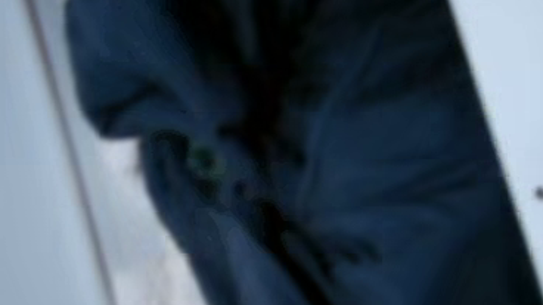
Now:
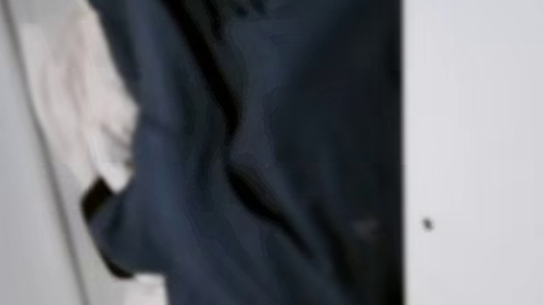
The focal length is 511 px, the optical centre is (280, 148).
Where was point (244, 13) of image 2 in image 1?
[354, 258]
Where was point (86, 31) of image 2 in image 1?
[174, 272]
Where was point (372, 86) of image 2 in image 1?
out of view
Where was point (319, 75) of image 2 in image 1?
out of view
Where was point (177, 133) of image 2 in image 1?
out of view
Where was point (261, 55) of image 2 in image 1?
[380, 295]
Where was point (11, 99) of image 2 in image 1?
out of view
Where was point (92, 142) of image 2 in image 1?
out of view
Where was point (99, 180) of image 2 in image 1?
out of view
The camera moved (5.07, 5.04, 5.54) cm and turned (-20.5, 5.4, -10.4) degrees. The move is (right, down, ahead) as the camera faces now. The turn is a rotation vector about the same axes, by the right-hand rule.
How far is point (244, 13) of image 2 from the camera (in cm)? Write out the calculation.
Same point in image 1: (354, 258)
Lens distortion: small
Without the rotation = (354, 258) rotated by (20.5, -5.4, 10.4) degrees = (300, 81)
Disparity in y = 81 − 13 = 68 px
Pixels from centre = 81 − 148 = -67 px
Depth = (focal length × move down − pixels from centre × move ahead) ÷ disparity = (511 × 5.04 − (-67) × 5.54) ÷ 68 = (2575.44 − (-371.18)) ÷ 68 = 2946.62 ÷ 68 = 43.3 cm
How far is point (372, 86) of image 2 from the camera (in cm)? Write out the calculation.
Same point in image 1: out of view, so can't triangulate
Depth by eye ≈ 40.0 cm
